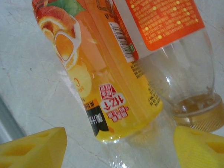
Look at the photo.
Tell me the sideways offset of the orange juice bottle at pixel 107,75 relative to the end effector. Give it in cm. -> 0.8 cm to the left.
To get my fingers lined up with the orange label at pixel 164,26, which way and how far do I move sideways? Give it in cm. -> 2.9 cm to the right.
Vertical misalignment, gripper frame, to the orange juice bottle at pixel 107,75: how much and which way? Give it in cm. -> 3.0 cm up.
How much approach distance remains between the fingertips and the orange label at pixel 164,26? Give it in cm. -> 3.1 cm.
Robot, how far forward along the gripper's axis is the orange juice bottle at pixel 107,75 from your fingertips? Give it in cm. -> 2.4 cm.
